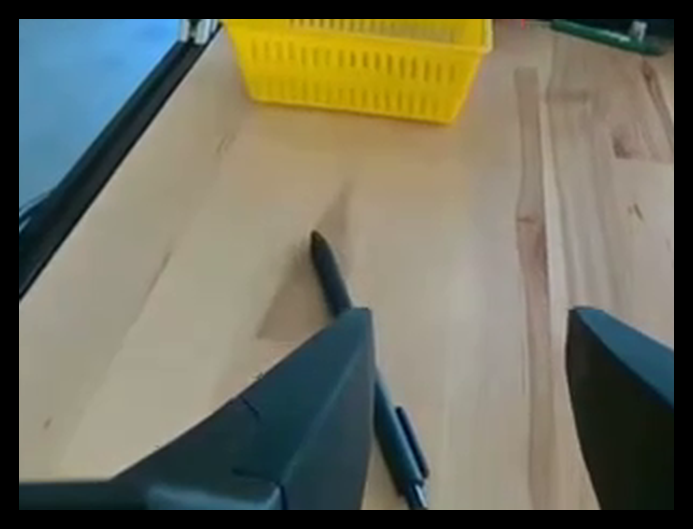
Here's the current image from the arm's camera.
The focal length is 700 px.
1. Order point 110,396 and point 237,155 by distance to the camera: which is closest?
point 110,396
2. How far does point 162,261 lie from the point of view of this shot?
12.9 inches
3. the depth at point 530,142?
16.1 inches
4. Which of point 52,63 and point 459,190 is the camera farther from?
point 52,63
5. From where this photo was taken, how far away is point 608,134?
16.4 inches
